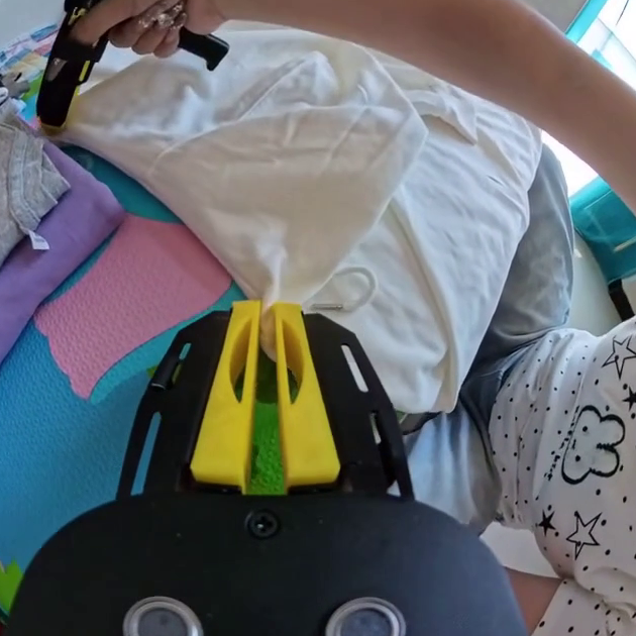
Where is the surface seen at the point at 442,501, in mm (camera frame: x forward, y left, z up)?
(328, -177, -246)

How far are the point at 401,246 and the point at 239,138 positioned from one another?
0.164m

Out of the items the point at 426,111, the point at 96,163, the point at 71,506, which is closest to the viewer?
the point at 71,506

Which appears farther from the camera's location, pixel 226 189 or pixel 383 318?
pixel 383 318

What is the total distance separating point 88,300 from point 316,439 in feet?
0.711

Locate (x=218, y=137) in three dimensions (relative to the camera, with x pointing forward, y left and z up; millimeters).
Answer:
(184, 73, 140)

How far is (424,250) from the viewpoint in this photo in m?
0.246

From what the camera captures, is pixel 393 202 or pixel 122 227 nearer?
pixel 122 227

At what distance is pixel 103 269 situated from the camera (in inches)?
7.35

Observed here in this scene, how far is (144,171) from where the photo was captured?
187 millimetres

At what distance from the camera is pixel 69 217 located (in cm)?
14.7

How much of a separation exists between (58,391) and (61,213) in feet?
0.460

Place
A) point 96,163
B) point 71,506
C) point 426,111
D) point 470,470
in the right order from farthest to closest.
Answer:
point 470,470 → point 426,111 → point 96,163 → point 71,506

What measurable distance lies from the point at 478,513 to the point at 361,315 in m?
0.366

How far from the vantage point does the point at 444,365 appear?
0.826 ft

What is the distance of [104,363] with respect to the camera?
0.175 meters

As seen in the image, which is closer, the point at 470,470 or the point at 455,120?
the point at 455,120

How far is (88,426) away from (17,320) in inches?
3.97

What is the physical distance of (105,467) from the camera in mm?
158

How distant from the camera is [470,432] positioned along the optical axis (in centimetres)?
42.6

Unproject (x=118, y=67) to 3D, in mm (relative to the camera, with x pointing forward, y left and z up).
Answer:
(210, 240, 321)

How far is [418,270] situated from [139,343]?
9.45 inches

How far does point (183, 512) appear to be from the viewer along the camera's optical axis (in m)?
0.046
